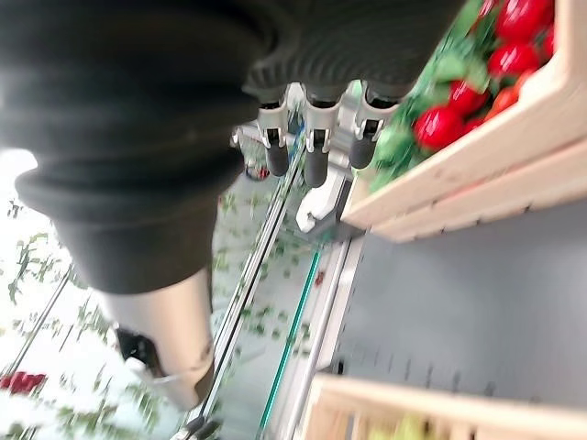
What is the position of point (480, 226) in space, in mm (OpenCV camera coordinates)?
(262, -9, 380)

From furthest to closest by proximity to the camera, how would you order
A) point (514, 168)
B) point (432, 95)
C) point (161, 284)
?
point (432, 95), point (514, 168), point (161, 284)

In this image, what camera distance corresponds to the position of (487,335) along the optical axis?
0.312 m

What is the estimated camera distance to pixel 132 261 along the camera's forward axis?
64mm

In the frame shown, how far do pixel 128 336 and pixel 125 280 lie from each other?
0.069 ft

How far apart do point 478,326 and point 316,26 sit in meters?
0.369

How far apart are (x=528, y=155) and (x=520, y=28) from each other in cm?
15.4

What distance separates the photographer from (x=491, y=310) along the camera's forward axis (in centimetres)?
31.8

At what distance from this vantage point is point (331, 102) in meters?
0.141

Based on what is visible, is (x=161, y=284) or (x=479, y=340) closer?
(x=161, y=284)

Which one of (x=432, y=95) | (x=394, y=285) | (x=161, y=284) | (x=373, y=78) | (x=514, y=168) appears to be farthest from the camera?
(x=394, y=285)

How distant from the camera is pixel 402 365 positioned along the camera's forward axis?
420 millimetres

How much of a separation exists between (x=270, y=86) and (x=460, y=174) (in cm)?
28.2

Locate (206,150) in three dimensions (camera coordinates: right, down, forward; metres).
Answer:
(-0.015, -0.017, 0.059)

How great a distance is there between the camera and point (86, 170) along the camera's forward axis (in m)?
0.053

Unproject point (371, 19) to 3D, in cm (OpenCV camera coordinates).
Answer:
(2.1, -4.9, 6.6)

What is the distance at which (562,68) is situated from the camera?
17.3 centimetres

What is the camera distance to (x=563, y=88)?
0.179 metres

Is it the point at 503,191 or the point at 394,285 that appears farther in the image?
the point at 394,285

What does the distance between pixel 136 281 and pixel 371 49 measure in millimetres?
83

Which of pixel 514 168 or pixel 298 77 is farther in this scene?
pixel 514 168

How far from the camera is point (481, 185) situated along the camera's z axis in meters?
0.311
